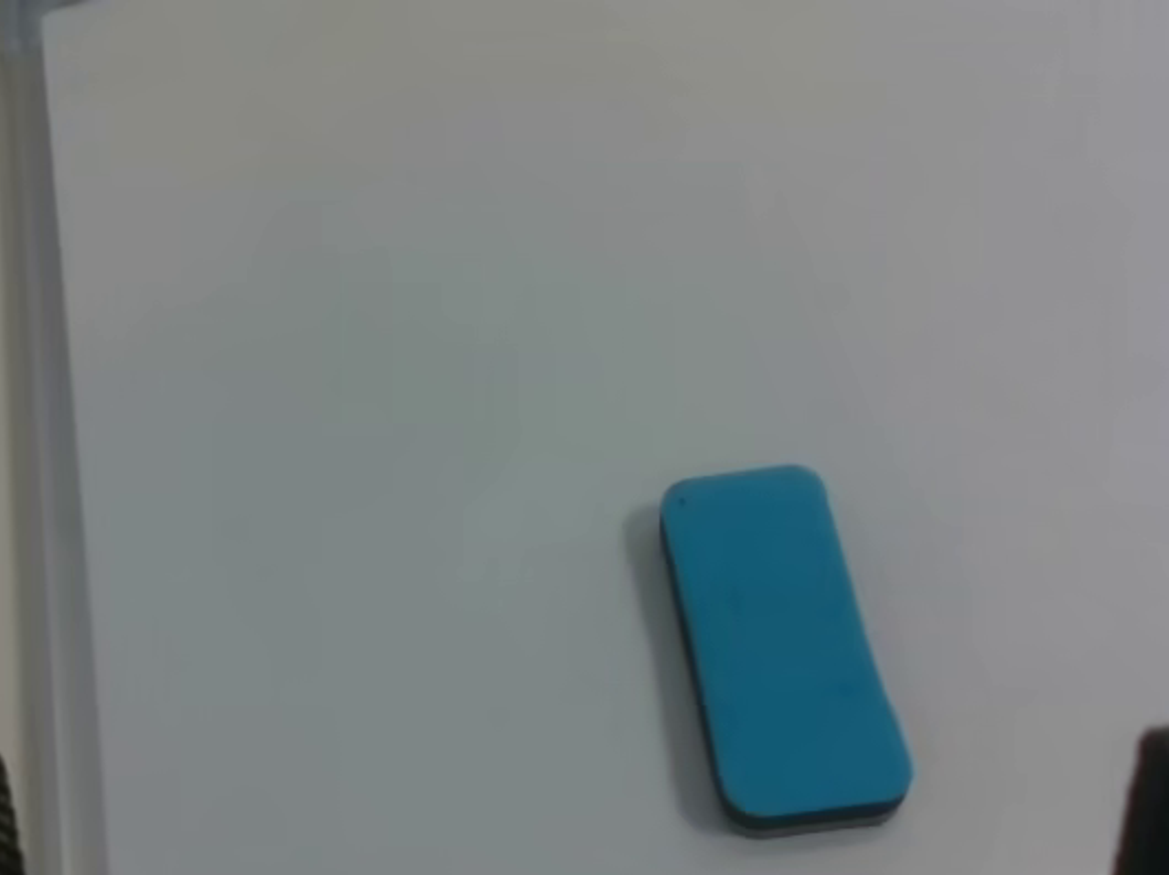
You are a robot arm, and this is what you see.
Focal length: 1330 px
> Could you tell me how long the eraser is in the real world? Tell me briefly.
About 110 mm, I think.
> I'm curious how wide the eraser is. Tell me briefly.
52 mm, roughly.
